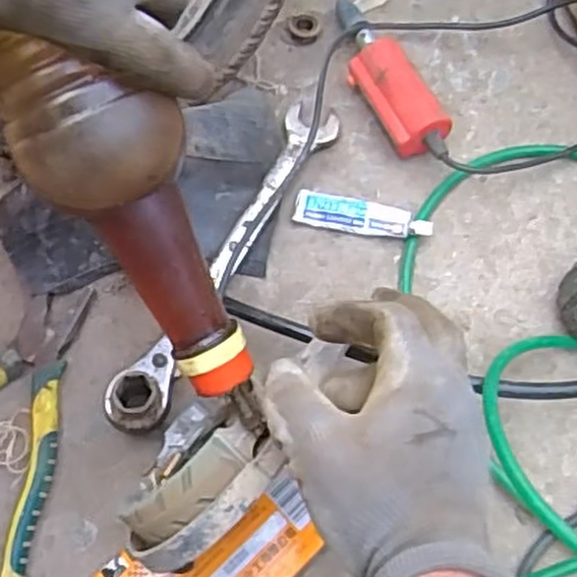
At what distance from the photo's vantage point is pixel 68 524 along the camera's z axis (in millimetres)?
462

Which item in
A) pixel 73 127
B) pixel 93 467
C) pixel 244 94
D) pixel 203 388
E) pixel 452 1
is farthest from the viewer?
pixel 452 1

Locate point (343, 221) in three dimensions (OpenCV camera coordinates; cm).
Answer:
(4.0, -4.9, 52.3)

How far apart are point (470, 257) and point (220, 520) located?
28.0 centimetres

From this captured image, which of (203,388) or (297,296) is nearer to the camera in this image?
(203,388)

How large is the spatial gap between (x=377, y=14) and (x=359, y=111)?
0.333ft

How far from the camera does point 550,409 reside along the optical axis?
19.56 inches

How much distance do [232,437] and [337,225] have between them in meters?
0.211

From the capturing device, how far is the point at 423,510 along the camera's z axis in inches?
11.19

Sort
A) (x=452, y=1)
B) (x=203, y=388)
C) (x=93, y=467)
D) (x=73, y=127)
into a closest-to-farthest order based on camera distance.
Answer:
1. (x=73, y=127)
2. (x=203, y=388)
3. (x=93, y=467)
4. (x=452, y=1)

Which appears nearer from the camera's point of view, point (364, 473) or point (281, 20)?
point (364, 473)

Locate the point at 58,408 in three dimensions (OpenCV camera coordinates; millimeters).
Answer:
(-149, 77, 482)

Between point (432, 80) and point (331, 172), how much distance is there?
12.5 cm

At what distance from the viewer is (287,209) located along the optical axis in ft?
1.742

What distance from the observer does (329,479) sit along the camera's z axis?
0.962 ft

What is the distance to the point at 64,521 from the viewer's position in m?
0.462

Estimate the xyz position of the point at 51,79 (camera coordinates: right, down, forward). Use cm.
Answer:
(-9.3, -8.3, 28.5)

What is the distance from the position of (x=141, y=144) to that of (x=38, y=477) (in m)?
0.249

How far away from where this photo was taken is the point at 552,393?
1.480ft

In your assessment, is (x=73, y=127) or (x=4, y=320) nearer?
(x=73, y=127)

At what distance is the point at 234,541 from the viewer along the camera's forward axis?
447mm

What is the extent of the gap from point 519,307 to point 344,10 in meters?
0.276

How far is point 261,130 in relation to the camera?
532 millimetres
